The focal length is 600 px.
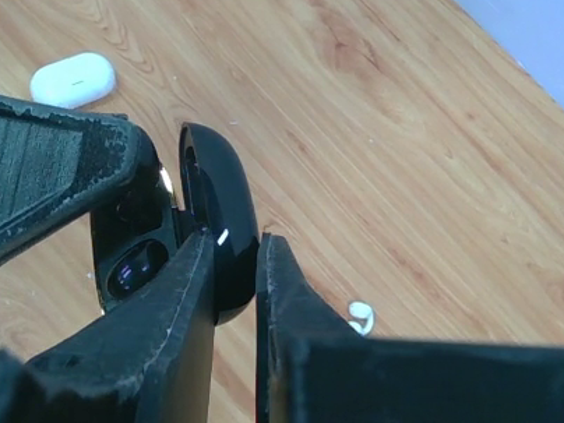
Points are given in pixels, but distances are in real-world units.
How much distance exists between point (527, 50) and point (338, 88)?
0.697ft

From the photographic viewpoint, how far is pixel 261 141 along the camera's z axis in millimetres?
513

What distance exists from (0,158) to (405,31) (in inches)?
21.14

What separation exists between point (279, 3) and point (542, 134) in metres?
0.291

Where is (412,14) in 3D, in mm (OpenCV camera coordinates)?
(134, -203, 612)

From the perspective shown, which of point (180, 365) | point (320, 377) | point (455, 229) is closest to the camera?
point (320, 377)

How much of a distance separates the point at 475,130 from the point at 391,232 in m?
0.147

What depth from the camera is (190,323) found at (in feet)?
0.334

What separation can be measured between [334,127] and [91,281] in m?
0.248

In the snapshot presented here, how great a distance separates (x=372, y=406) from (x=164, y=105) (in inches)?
19.15

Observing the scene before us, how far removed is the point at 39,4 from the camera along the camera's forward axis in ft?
1.629

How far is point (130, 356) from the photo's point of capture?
7.6cm

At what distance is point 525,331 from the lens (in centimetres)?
52.2

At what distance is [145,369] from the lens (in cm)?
7.1

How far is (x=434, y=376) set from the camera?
0.034 m

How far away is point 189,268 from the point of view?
0.384ft

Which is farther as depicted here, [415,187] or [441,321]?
[415,187]

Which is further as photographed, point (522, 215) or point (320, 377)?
point (522, 215)

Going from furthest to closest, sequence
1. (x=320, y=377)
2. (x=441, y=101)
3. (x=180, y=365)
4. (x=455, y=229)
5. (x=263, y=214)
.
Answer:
(x=441, y=101)
(x=455, y=229)
(x=263, y=214)
(x=180, y=365)
(x=320, y=377)

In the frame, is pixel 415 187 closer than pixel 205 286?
No

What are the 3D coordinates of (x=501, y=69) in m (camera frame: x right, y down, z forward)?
(0.226, -0.147, 0.620)

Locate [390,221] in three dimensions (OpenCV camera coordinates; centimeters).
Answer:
(9.2, 0.8, 52.2)

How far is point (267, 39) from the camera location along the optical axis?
0.551 m
